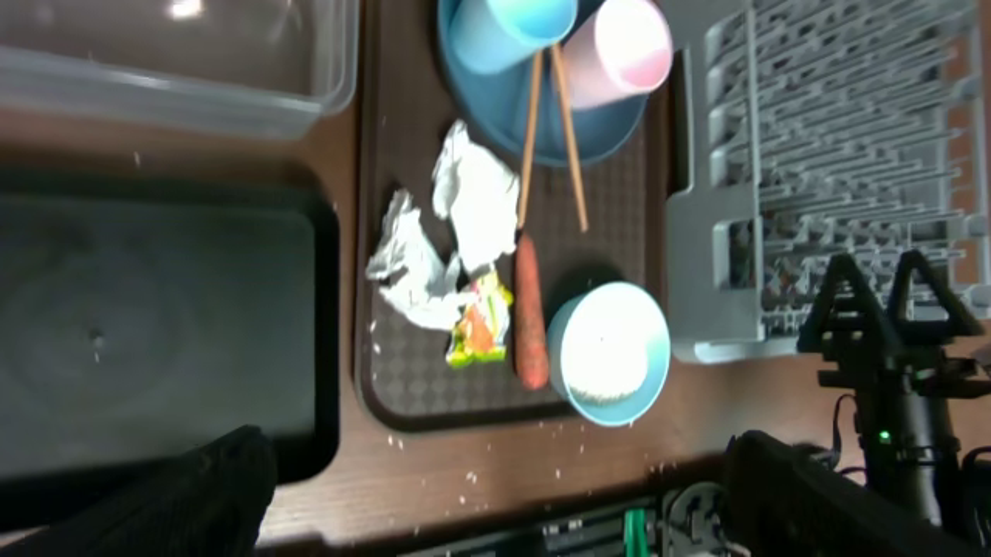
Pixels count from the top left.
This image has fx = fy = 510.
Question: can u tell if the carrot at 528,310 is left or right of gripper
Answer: right

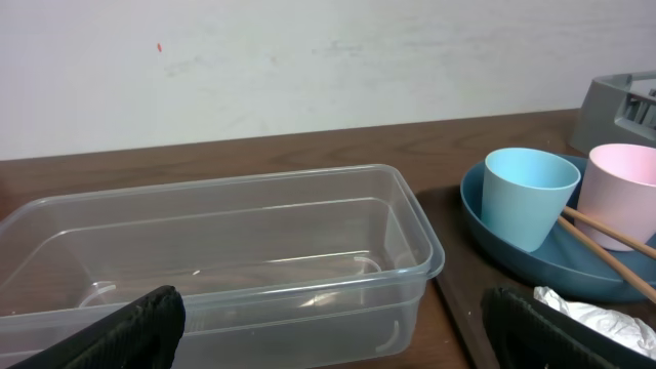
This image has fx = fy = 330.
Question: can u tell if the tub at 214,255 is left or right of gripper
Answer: left

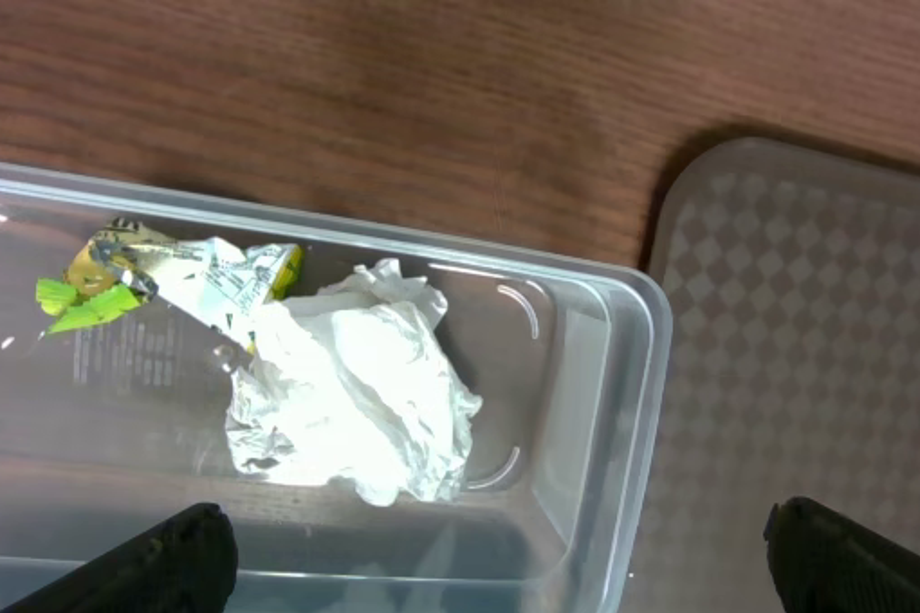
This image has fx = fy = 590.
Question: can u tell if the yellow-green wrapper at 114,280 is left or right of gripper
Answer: left

